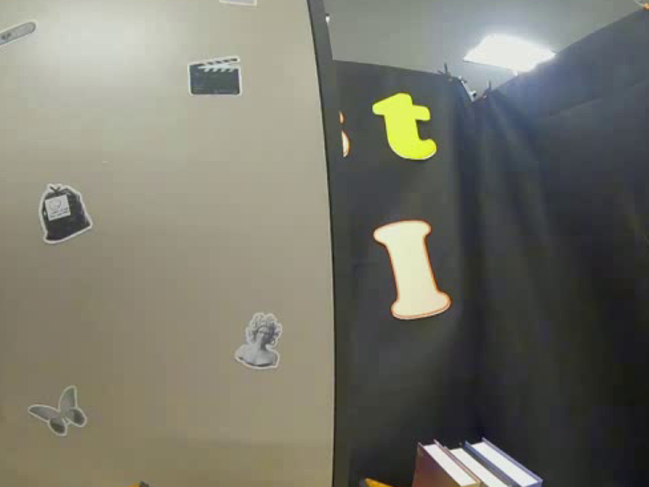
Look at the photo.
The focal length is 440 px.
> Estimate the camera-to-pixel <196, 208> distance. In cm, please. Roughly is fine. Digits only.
34
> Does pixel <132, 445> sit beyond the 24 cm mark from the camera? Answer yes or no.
Yes
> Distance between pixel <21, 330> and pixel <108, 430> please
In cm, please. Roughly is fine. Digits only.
12
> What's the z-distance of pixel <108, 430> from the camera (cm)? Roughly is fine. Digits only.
30
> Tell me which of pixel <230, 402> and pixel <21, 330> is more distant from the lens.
pixel <230, 402>
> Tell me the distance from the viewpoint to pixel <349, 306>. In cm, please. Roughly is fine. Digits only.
38
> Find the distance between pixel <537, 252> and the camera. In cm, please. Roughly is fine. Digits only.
114
